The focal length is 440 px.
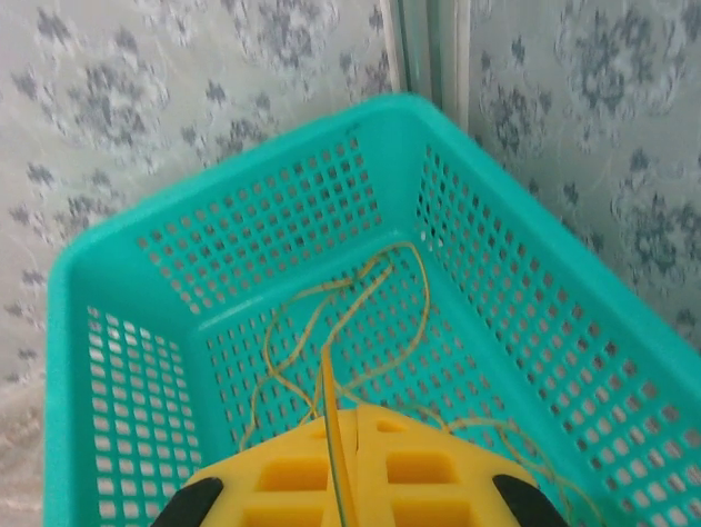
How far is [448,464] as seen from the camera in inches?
2.71

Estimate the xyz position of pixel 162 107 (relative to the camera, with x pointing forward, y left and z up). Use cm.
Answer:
(26.3, 11.4, 9.5)

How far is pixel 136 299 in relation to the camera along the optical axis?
0.30 meters

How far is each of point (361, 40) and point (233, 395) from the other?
10.15 inches

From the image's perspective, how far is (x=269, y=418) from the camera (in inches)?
11.43

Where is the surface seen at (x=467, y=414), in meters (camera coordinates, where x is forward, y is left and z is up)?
(0.267, -0.072, -0.093)

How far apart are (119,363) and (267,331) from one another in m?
0.10

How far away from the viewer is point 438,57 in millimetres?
288

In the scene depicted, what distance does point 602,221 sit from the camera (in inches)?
9.43

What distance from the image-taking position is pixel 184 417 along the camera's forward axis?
0.918ft

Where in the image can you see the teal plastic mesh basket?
[129,287]

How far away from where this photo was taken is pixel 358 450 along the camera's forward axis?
0.07 metres

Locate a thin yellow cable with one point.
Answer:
(326, 381)

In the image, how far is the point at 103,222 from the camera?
281 mm

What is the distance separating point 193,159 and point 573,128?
0.23 m

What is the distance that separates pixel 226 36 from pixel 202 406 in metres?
0.24

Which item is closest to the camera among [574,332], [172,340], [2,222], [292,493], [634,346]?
[292,493]

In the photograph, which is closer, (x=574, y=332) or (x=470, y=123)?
(x=574, y=332)

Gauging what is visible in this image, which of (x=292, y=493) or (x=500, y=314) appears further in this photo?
(x=500, y=314)
